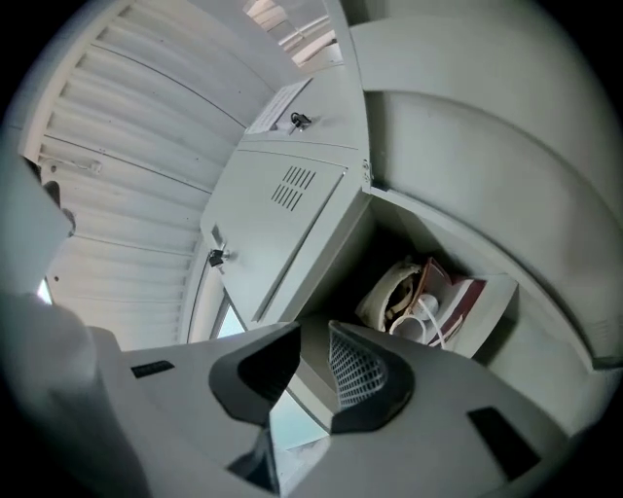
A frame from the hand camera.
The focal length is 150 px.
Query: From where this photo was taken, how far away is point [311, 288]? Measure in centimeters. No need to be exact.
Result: 19 cm
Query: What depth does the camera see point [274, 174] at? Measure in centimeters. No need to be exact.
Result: 24 cm
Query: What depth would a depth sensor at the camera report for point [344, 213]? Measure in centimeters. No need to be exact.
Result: 16 cm
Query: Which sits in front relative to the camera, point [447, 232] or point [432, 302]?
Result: point [447, 232]
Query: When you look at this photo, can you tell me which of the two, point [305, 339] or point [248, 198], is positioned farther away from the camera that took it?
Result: point [248, 198]
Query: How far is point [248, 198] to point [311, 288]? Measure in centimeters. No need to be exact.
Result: 21 cm
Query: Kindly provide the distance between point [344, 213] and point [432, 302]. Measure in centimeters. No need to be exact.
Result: 29 cm
